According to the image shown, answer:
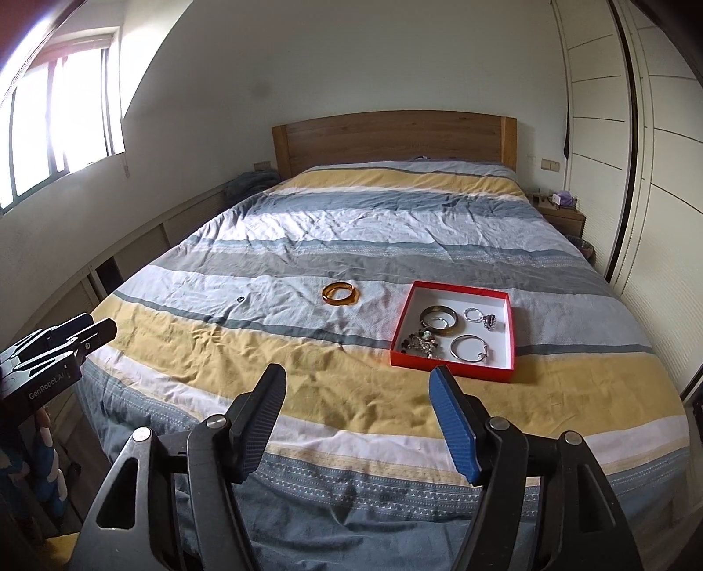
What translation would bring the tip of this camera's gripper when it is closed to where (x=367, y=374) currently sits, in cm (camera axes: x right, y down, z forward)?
(1.4, 8.3, 29.0)

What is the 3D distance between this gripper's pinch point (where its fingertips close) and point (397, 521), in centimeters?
25.5

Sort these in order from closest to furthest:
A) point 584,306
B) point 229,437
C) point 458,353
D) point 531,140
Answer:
point 229,437
point 458,353
point 584,306
point 531,140

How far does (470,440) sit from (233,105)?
260.8cm

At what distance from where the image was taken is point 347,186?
149.6cm

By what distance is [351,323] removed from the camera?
53.5 centimetres

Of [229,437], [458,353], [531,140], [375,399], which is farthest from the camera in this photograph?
[531,140]

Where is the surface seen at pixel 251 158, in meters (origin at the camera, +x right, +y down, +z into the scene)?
(-0.943, -1.240, 2.028)

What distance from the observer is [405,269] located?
2.231 ft

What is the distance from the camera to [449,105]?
1.479 metres

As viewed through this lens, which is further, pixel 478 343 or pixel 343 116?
pixel 343 116

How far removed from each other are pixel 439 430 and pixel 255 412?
322mm

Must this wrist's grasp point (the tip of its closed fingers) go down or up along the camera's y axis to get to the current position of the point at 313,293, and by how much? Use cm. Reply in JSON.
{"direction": "up", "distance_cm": 5.0}

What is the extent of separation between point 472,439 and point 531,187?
2.264 metres

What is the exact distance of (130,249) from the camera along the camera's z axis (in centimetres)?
121.7

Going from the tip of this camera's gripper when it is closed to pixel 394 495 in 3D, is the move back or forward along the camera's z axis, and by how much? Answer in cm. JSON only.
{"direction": "forward", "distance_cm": 13.1}

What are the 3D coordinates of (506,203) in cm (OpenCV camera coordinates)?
(76.1, -49.1, 117.3)

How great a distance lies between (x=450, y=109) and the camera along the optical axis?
4.903 feet

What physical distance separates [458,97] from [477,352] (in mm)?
1882

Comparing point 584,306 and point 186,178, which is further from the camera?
point 186,178

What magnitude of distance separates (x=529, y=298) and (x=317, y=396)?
0.492 metres

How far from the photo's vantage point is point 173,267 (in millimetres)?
830

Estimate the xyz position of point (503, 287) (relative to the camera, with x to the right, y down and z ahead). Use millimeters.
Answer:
(342, -28, 572)

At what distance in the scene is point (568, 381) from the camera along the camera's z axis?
1.113ft

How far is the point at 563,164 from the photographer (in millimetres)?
1463

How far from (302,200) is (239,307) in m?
0.977
